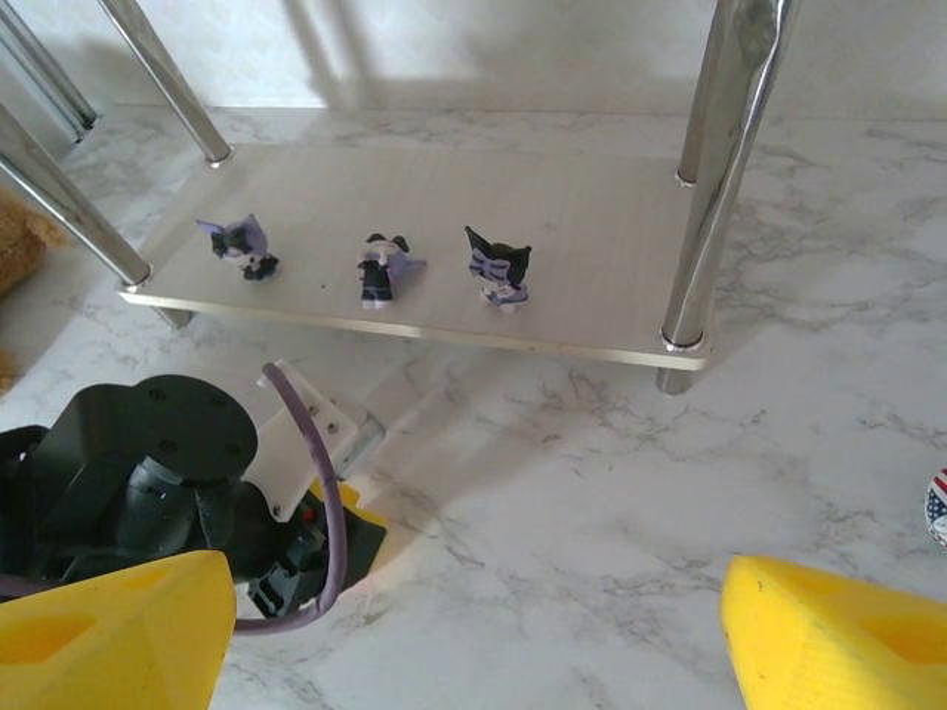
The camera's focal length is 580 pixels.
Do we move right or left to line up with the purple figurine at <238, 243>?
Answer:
left
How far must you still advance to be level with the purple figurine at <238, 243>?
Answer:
36.7 centimetres
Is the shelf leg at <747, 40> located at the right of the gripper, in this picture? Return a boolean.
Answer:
true
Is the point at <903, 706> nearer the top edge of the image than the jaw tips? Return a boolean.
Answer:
false
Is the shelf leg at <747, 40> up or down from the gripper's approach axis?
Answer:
up
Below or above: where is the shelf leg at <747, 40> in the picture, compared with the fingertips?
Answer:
above
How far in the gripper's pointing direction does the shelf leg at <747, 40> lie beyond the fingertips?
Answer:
18.4 centimetres
